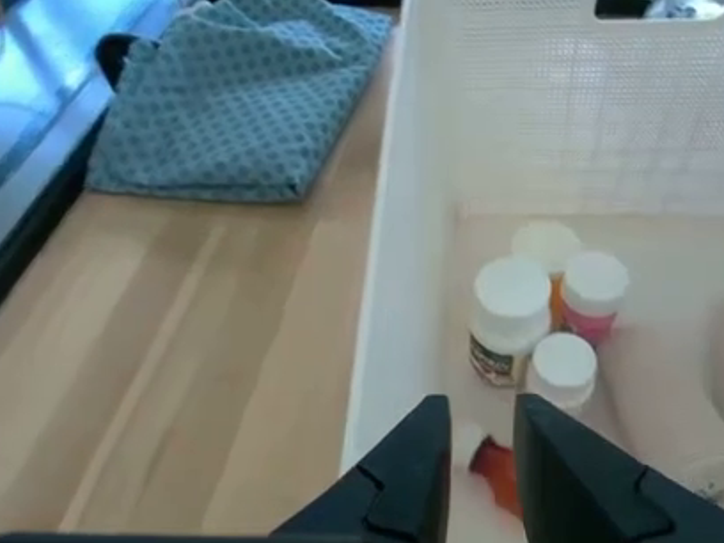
**Would a person carrying the white bottle @ (x=510, y=322) over to the beige roll @ (x=676, y=432) have to move it toward the right or the left side of the photo?
A. right
B. left**
A

**Assuming the white bottle @ (x=510, y=322) stays put, should the beige roll @ (x=676, y=432) be carried down or up in the picture to reach it?
A. down
B. up**
B

**Is a gripper opening of 8 cm too small to fit around the white bottle @ (x=510, y=322)?
A. Yes
B. No**
B

